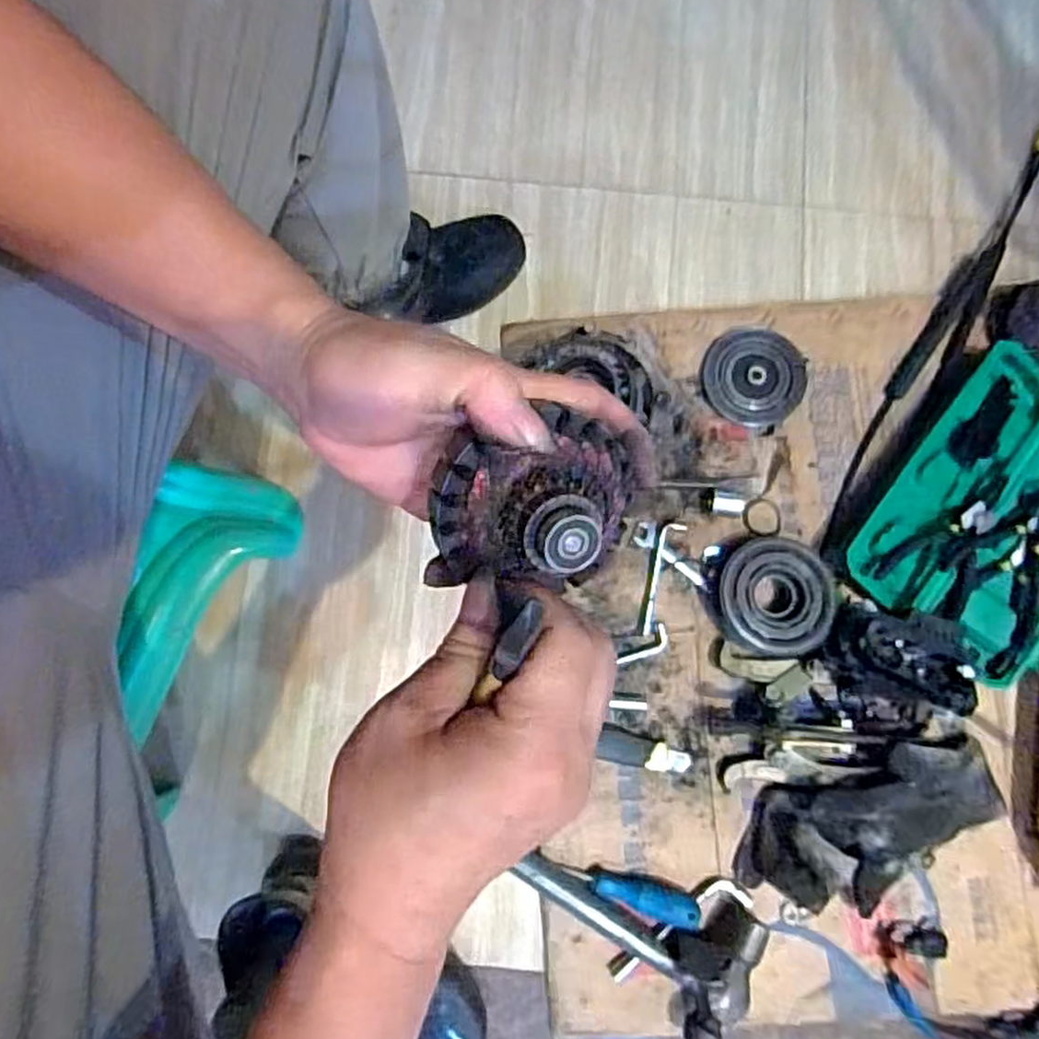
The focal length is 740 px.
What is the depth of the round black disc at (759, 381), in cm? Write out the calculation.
Edge pixels: (697, 379), (808, 379)
Real span ≈ 11.7 cm
Span in the image = 808 − 697 = 111 px
Depth = focal length × real span / span in the image = 740 × 11.7 / 111 = 78.0 cm
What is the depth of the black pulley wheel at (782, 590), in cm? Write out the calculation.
Edge pixels: (713, 595), (837, 595)
Real span ≈ 12.2 cm
Span in the image = 837 − 713 = 124 px
Depth = focal length × real span / span in the image = 740 × 12.2 / 124 = 72.8 cm
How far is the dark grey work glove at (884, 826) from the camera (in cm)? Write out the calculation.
Edge pixels: (736, 878), (1000, 792)
Real span ≈ 25.6 cm
Span in the image = √((1000 − 736)² + (878 − 792)²) = 278 px
Depth = focal length × real span / span in the image = 740 × 25.6 / 278 = 68.1 cm
